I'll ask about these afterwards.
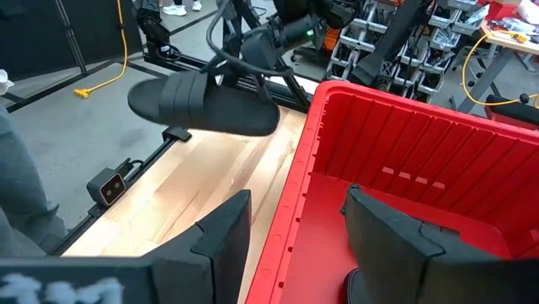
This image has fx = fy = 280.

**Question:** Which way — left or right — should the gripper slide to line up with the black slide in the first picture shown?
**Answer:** left

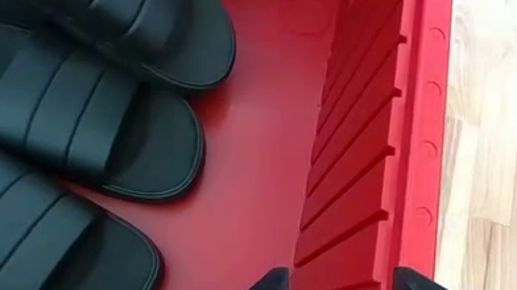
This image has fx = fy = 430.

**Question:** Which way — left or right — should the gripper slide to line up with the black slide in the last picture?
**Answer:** left

